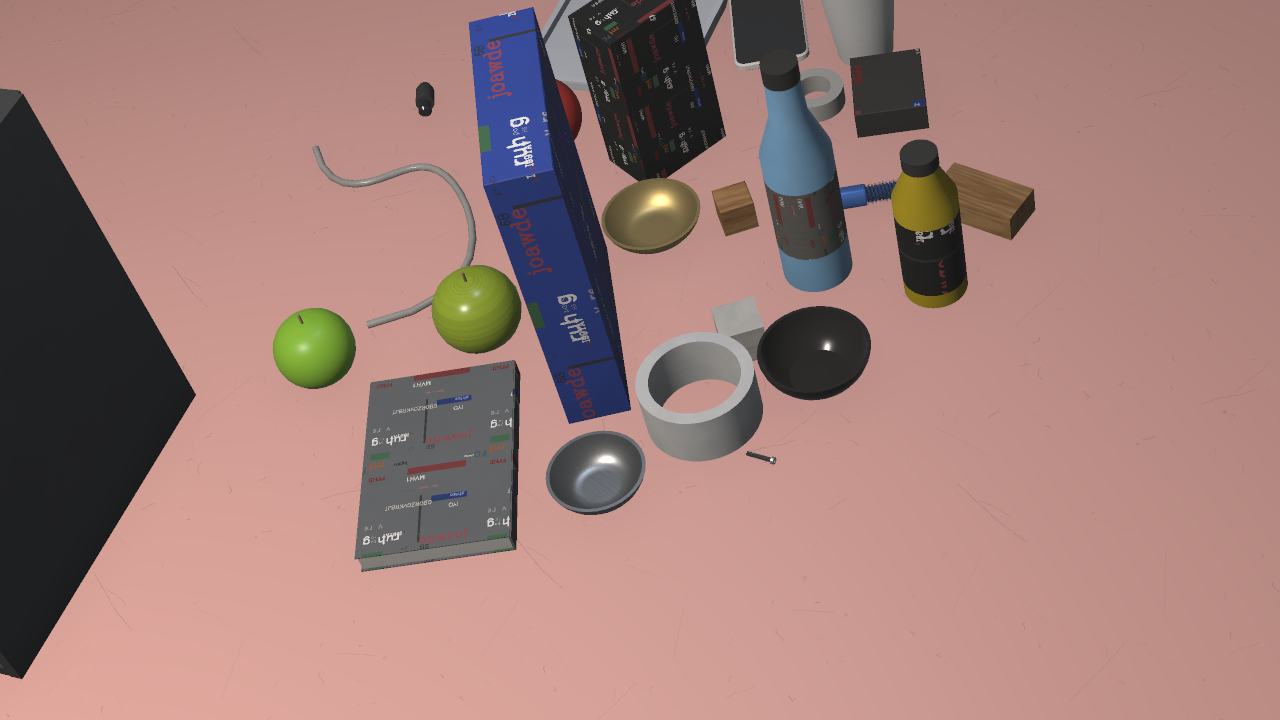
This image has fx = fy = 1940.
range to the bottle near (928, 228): 5 feet
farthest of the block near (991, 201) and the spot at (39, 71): the spot at (39, 71)
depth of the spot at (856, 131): 6 feet
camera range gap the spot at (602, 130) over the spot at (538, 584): 1 foot
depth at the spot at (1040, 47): 6 feet
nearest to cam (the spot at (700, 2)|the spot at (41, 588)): the spot at (41, 588)
